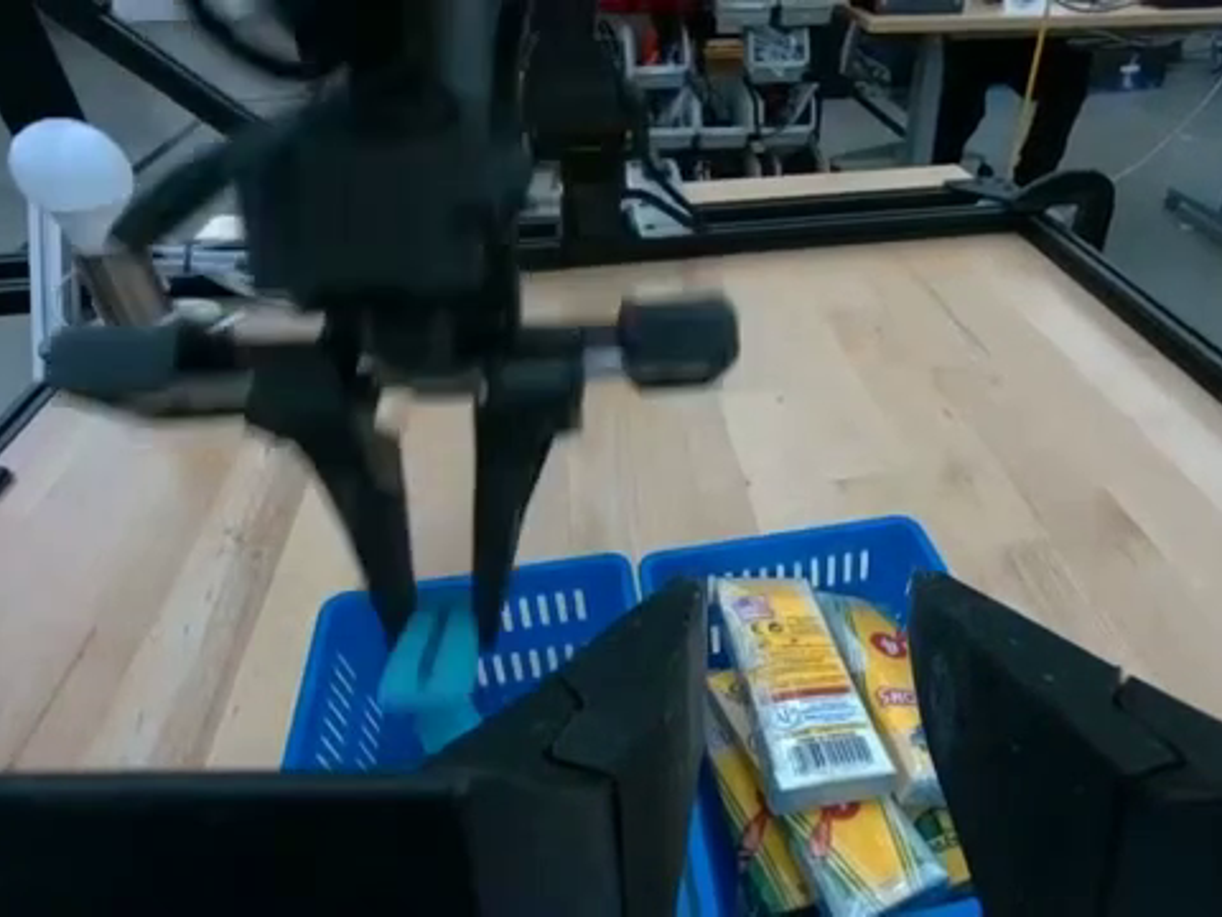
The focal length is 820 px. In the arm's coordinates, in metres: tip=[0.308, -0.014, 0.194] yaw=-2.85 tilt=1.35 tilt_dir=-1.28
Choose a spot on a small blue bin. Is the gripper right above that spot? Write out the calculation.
Small blue bin: pixel (861, 559)
Going straight down, the gripper lands: below the image
Gap right in the image ≈ 0.041 m
Gap up in the image ≈ 0.177 m
Image right, in the arm's axes = (cos(yaw), sin(yaw)) = (cos(-2.85), sin(-2.85)) = (-0.958, -0.287)
Image up, in the arm's axes = (-sin(yaw), cos(yaw)) = (0.287, -0.958)
Move = gap right × image right + gap up × image up = 0.041 × (-0.958, -0.287) + 0.177 × (0.287, -0.958) = (0.012, -0.181) m
Target = tip + move = (0.308, -0.014) + (0.012, -0.181) = (0.320, -0.195) m
Length of the move = √(0.012² + (-0.181)²) = 0.181 m
Lined up (within 0.02 m)? 0.181 ≥ 0.02, so no
